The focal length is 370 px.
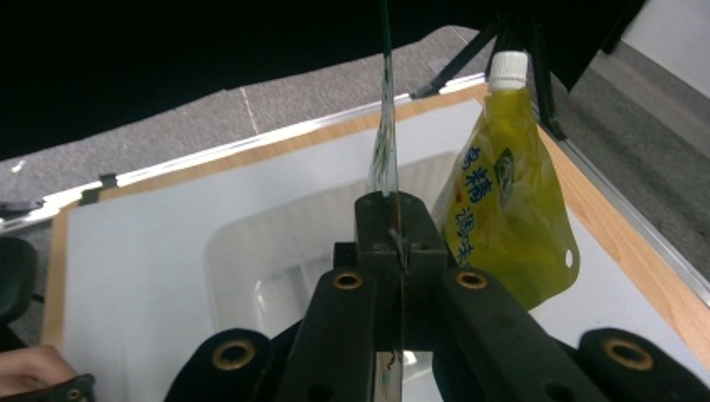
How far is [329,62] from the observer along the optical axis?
1.353 meters

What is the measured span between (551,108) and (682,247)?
0.578 metres

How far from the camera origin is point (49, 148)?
1.197 m

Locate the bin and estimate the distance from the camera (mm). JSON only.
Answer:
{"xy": [277, 252], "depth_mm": 325}

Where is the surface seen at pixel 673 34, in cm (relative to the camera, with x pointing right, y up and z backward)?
(116.4, 60.4, -131.9)

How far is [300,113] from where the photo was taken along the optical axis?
1405 millimetres

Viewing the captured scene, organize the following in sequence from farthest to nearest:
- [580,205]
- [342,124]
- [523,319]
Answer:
[342,124], [580,205], [523,319]

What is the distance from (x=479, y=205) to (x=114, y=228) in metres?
0.368

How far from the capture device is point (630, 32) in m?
1.455

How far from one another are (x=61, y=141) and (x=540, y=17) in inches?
64.35

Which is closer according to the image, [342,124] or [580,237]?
[580,237]

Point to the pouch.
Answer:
(385, 133)

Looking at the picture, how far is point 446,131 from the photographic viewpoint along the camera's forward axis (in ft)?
1.480

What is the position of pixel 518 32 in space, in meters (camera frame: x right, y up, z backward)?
(0.575, 0.588, -1.267)

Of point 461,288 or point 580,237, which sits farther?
point 580,237

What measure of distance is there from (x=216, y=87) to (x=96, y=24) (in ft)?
1.289

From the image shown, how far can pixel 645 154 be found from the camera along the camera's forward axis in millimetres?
1254

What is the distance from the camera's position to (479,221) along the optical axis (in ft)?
0.664

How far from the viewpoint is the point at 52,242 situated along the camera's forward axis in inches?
15.24
